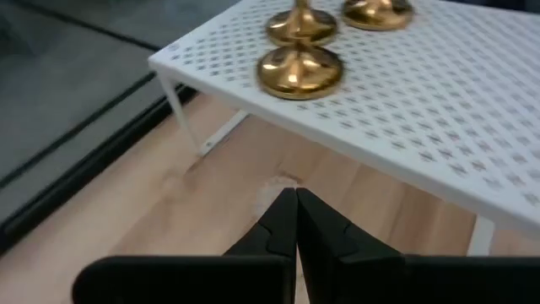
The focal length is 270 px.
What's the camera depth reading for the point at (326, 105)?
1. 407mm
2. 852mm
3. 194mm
3
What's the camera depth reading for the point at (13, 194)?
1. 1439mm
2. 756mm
1
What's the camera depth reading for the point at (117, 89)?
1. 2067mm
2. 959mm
1
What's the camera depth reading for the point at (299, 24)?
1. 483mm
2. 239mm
2
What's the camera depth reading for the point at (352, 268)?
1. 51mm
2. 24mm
1
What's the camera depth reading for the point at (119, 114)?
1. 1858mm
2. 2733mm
1
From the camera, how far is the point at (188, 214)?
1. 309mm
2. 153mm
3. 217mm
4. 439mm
1
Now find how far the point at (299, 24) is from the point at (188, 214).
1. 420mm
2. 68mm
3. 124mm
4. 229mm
4
